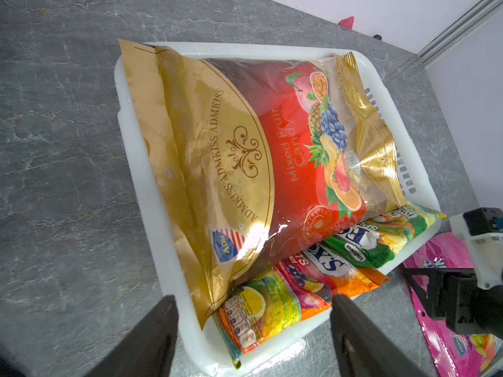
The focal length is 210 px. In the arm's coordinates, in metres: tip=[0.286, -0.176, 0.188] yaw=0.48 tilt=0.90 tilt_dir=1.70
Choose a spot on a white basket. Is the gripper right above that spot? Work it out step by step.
White basket: at (204, 343)
Where the gripper would land: (211, 290)
Gap right in the image ~ -0.005 m
Gap up in the image ~ -0.029 m
Image right, in the arm's axes = (cos(yaw), sin(yaw)) = (cos(0.48), sin(0.48)) = (0.887, 0.462)
Image up, in the arm's axes = (-sin(yaw), cos(yaw)) = (-0.462, 0.887)
Move = gap right * image right + gap up * image up = -0.005 * (0.887, 0.462) + (-0.029) * (-0.462, 0.887) = (0.009, -0.028) m
New position = tip + move = (0.286, -0.176) + (0.009, -0.028) = (0.295, -0.204) m
Length of the move = sqrt(0.009**2 + (-0.028)**2) = 0.029 m
Lined up (within 0.02 m)? 0.029 >= 0.02, so no
